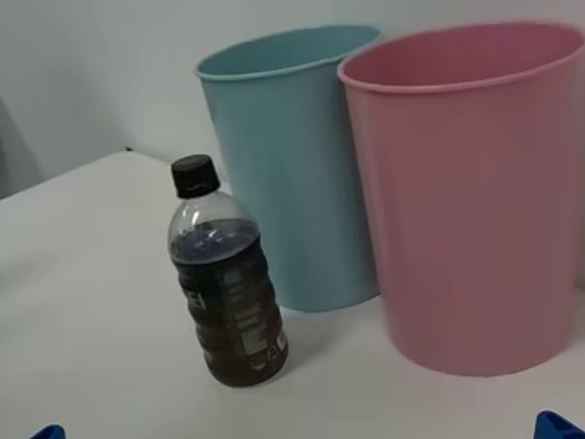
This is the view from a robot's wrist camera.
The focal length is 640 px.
Prompt: Length of the bottle seen at (x=229, y=295) (longest side) (inches)?
Response: 7.2 inches

Prompt: What would you say the width of the bottle seen at (x=229, y=295) is (inches)?
Response: 2.6 inches

Prompt: What's the camera depth reading for the bottle seen at (x=229, y=295) (inches)?
Response: 18.1 inches

